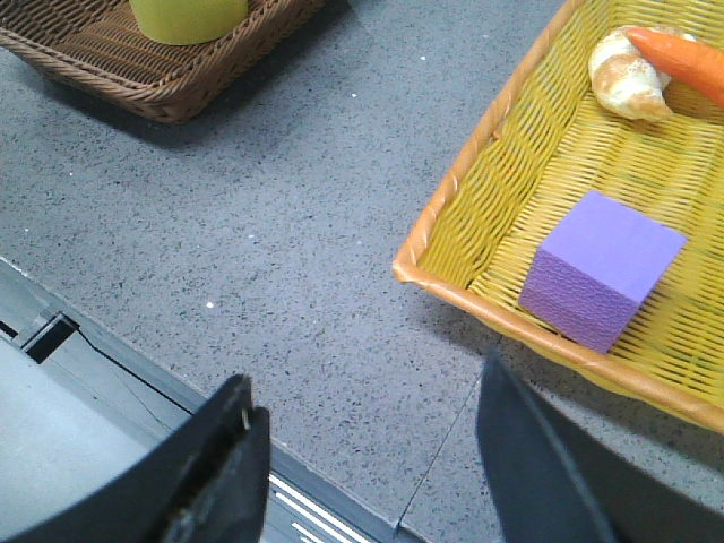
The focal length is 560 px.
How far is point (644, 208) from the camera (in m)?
0.41
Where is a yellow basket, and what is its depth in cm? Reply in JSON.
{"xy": [544, 146], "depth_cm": 43.0}
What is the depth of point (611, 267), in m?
0.30
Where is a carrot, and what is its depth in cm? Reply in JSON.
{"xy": [692, 62], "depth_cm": 41.1}
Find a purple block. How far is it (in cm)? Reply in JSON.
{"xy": [602, 260], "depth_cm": 30.3}
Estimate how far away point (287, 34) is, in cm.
53.8
